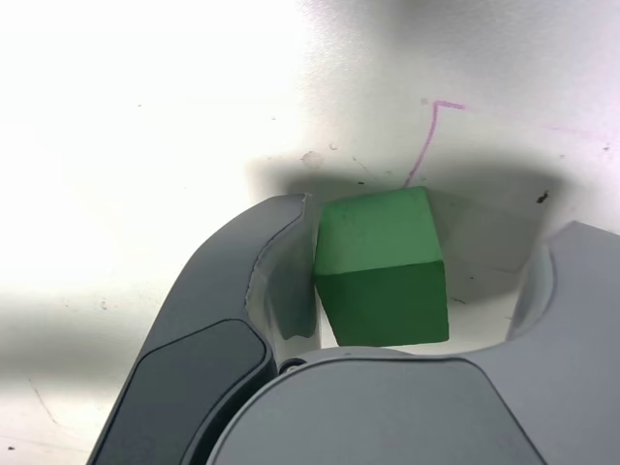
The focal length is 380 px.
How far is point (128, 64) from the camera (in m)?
0.121
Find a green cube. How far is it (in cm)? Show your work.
Location: (380, 278)
Edge pixels: (315, 281), (442, 262)
Apparent size = √((442 - 315)² + (281 - 262)²) = 128 px
Physical size ≈ 3.8 cm
Distance = focal length × physical size / apparent size = 380 × 3.8 / 128 = 11.3 cm
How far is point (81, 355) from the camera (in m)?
0.244
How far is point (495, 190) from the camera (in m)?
0.135
